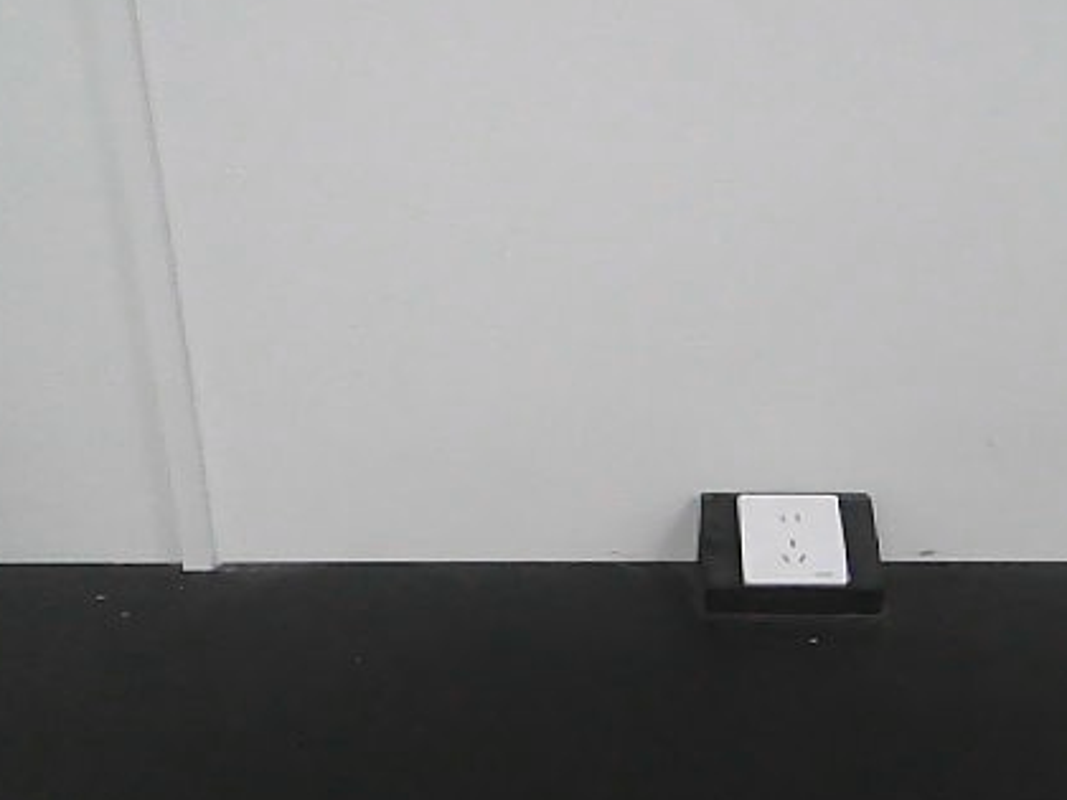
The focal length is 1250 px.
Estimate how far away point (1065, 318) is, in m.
1.02
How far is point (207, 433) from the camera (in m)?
1.04
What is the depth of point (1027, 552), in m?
1.10
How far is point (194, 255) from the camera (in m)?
0.99
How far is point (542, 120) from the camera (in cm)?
94.6
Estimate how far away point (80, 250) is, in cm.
99.4
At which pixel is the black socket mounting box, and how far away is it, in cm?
(758, 552), 102.6 cm
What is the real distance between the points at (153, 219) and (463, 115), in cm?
25.5
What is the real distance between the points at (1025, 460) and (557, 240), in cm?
44.2
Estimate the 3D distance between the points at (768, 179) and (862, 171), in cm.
7.3
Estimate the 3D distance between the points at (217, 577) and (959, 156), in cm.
70.5
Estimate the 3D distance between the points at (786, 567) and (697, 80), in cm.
38.6
